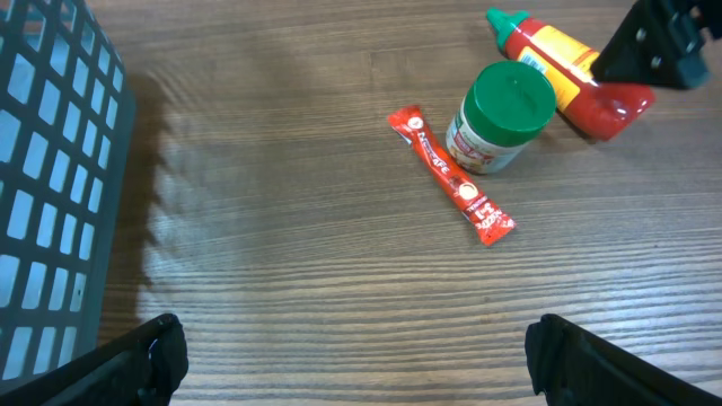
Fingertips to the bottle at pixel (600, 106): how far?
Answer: Approximately 343 mm.
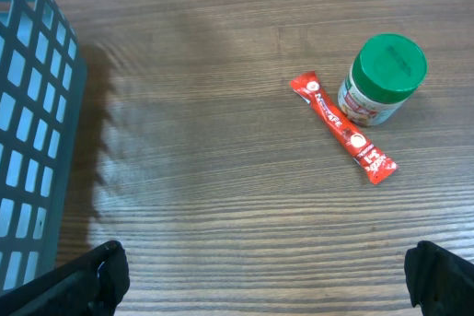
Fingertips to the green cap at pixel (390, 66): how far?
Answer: Approximately 247 mm.
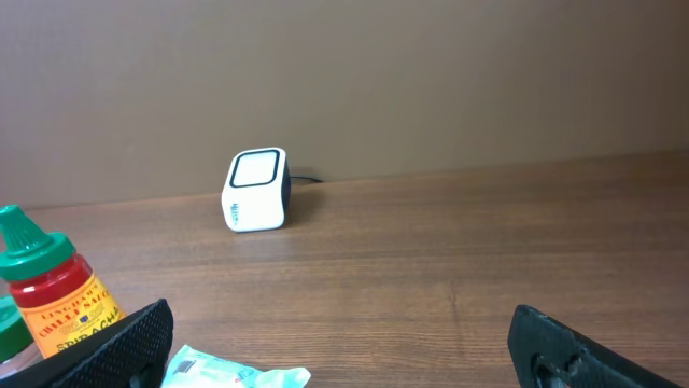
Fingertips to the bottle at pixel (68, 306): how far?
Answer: Approximately 237 mm.
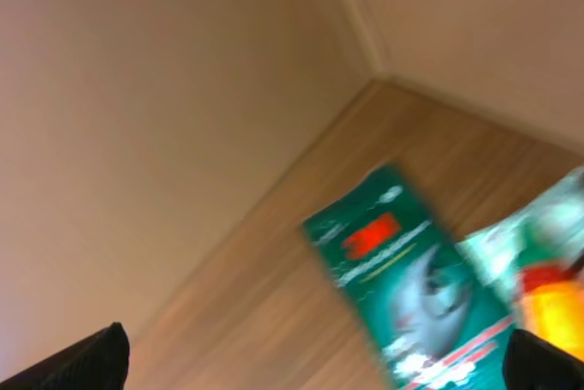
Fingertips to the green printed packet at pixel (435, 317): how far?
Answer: Approximately 315 mm.
